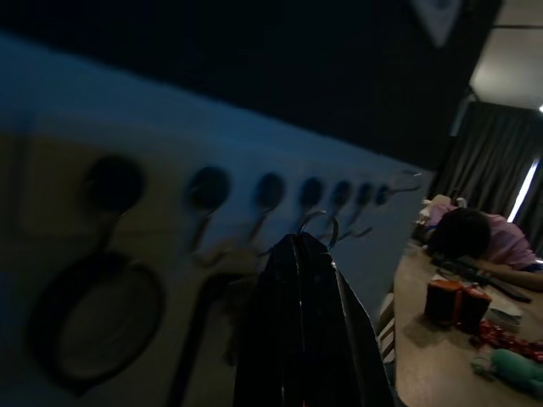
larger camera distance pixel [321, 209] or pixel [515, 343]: Pixel [515, 343].
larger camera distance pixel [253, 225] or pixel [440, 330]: Pixel [440, 330].
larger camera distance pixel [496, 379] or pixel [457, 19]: Pixel [496, 379].
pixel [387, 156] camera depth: 28.0 centimeters.
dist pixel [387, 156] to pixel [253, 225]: 15.7 centimeters.
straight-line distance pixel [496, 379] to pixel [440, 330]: 14.5 centimeters.
